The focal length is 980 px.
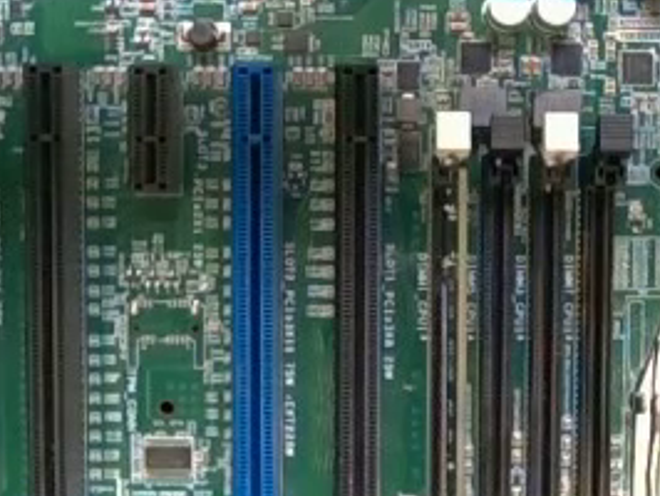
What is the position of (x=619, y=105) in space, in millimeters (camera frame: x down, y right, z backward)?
(-30, 60, -200)

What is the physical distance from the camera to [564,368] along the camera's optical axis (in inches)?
7.92

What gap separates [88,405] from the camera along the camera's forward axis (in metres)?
0.21

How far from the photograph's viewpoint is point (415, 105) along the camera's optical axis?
20.2cm

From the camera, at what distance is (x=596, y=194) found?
0.20 metres

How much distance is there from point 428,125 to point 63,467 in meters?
0.10

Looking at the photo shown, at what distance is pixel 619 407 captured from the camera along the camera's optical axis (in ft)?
0.66

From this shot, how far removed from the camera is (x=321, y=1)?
0.20 metres

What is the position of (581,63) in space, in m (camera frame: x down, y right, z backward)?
(-0.038, 0.052, -0.200)

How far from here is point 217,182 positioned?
204 millimetres

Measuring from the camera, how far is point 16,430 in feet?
0.68

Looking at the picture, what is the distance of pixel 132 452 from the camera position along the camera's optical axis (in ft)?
0.68

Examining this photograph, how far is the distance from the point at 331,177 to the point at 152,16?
5.0 cm

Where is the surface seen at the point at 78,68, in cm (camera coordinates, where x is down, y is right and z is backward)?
(-3.7, -5.2, -20.5)

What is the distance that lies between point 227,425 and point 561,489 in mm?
72

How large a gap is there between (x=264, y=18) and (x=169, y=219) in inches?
1.81

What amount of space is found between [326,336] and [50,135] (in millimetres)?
68

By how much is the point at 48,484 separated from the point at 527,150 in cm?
11.9
